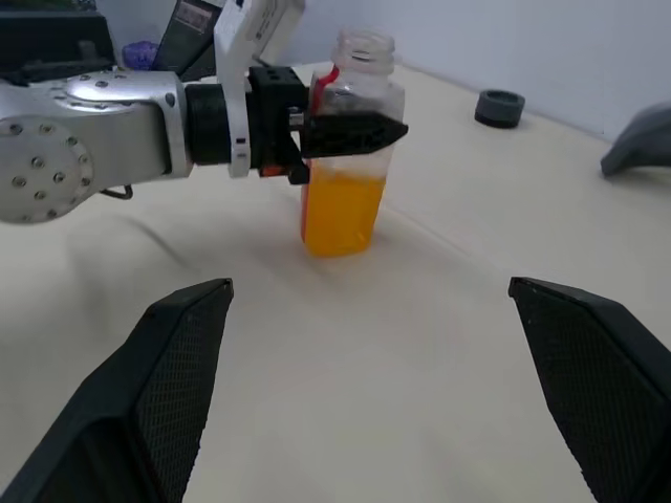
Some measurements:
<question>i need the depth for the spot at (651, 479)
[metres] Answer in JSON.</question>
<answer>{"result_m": 0.063}</answer>
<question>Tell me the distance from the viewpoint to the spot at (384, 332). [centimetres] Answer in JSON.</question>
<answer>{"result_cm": 27.2}</answer>
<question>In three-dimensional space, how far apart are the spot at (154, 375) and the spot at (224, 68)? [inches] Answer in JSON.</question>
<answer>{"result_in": 8.9}</answer>
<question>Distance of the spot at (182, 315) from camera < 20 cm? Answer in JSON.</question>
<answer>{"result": true}</answer>
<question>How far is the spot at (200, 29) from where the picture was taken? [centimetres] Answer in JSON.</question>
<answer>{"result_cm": 91.8}</answer>
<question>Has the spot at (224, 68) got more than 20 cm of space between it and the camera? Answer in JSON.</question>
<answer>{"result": true}</answer>
